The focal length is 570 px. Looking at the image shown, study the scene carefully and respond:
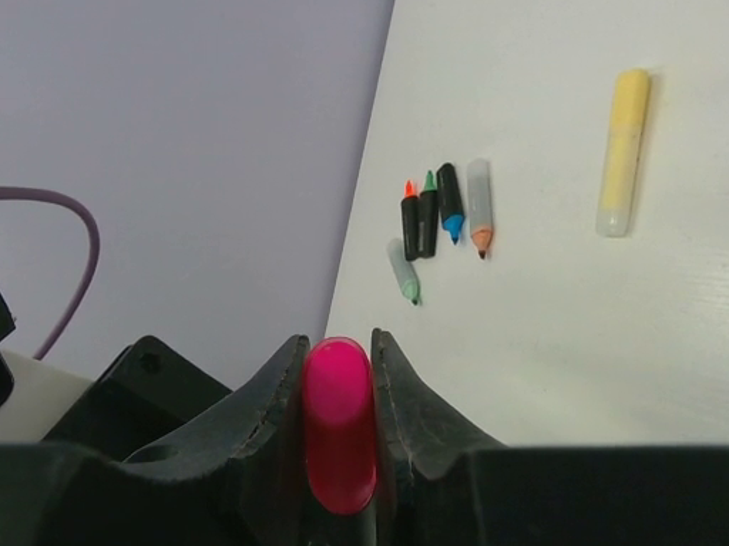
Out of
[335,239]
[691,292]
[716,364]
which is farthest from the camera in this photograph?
[335,239]

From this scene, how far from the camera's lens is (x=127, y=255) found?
72.7cm

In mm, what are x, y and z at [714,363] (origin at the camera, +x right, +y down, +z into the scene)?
(198, 51, 317)

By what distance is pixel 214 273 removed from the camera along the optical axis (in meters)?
0.78

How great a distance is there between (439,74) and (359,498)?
61.6 centimetres

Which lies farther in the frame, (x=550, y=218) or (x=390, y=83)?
(x=390, y=83)

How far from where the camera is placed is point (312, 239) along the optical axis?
2.729 ft

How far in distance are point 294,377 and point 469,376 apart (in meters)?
0.42

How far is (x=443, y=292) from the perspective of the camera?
57.6cm

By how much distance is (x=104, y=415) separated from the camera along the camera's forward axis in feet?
0.62

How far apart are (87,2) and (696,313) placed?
724 mm

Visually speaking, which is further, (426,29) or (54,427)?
(426,29)

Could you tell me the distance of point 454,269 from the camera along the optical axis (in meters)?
0.56

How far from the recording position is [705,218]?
1.107ft

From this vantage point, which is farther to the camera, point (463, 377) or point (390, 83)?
point (390, 83)

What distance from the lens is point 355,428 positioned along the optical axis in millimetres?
120

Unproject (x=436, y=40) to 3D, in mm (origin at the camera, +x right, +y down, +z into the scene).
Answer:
(88, -286, 688)

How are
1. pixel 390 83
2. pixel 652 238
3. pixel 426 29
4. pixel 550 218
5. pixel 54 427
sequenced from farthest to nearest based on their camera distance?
pixel 390 83 > pixel 426 29 > pixel 550 218 > pixel 652 238 > pixel 54 427

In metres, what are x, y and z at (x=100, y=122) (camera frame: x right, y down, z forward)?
(-0.329, -0.187, 0.695)

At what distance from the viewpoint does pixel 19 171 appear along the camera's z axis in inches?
26.14

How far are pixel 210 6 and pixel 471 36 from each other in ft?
1.16

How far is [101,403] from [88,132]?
0.60m
